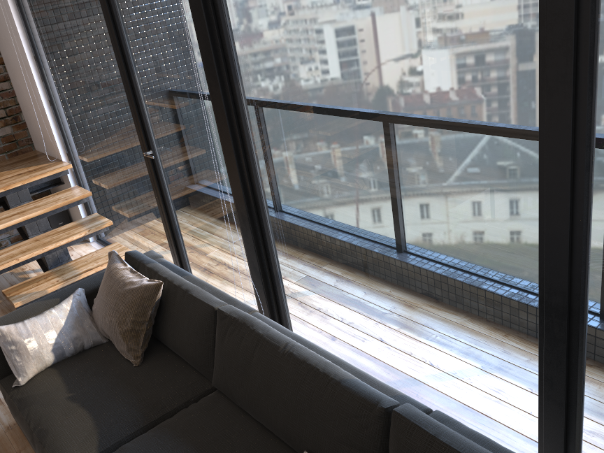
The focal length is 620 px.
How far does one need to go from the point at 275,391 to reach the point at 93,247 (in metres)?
3.44

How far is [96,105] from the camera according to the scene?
4.13 m

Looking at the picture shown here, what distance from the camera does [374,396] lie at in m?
1.88

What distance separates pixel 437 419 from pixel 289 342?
60 cm

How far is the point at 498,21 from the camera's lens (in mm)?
1665

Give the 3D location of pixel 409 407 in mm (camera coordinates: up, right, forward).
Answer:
(-529, 314, 1805)

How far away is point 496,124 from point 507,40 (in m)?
0.23

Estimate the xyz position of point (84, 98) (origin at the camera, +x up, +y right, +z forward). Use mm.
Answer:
(875, -1496, 4255)

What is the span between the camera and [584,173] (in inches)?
63.5

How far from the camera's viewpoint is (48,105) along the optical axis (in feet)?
15.9

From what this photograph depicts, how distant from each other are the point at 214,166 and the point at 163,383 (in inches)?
44.8

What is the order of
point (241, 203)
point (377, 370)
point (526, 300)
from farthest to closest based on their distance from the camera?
point (241, 203) → point (377, 370) → point (526, 300)

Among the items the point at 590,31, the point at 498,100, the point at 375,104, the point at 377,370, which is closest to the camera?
the point at 590,31

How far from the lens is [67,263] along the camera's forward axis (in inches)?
177

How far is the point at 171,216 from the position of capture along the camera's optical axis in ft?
12.7

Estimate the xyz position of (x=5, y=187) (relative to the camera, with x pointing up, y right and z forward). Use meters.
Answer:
(0.29, -2.21, 4.57)

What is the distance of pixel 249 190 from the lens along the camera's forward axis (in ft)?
9.66

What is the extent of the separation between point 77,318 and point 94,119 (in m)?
1.78

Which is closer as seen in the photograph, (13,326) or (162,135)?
(13,326)

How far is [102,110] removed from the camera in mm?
4070

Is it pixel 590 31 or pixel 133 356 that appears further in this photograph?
pixel 133 356

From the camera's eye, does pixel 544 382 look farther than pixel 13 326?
No

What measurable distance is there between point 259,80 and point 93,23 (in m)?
1.59
